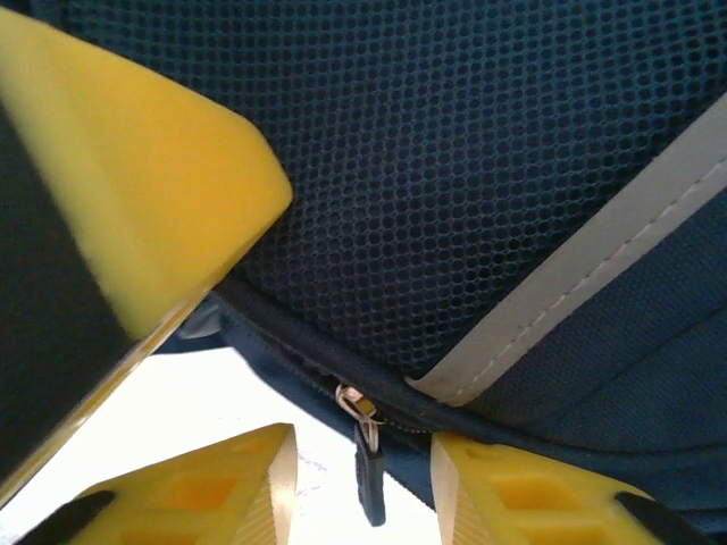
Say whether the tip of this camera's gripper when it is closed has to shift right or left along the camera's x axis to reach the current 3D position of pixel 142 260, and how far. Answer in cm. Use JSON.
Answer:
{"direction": "left", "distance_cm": 2.3}

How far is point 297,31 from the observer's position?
2.86 inches

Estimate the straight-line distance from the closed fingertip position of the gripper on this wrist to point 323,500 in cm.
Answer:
12.9

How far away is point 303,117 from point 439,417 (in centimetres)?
5.9

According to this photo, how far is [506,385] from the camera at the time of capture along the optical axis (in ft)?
0.280

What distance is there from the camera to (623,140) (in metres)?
0.071

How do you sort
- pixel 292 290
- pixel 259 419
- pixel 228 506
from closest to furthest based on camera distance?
pixel 228 506 → pixel 292 290 → pixel 259 419

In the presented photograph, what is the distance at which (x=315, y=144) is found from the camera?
77 mm

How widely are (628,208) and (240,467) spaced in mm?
76

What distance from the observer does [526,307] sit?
0.262 feet

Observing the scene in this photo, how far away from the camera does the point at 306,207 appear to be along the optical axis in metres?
0.078

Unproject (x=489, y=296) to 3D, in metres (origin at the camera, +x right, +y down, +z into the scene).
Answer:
(0.022, 0.004, 0.080)

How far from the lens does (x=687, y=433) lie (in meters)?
0.092

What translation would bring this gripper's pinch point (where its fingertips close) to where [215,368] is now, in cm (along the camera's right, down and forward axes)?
(-7.3, 1.0, 12.7)

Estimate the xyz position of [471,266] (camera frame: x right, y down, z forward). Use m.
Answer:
(0.019, -0.002, 0.079)

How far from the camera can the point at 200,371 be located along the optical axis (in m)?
0.223

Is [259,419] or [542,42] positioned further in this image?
[259,419]

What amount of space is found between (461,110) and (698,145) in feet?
0.120

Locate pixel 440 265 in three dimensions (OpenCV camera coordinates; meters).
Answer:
(0.013, -0.002, 0.078)

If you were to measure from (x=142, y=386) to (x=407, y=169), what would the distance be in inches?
8.43

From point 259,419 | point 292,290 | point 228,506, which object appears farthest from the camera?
point 259,419

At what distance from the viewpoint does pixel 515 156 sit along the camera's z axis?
0.073 meters

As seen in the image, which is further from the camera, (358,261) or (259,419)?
(259,419)

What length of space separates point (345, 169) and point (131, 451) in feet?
0.777

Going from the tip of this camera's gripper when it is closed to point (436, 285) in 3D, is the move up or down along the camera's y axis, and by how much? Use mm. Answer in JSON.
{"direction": "up", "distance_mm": 34}
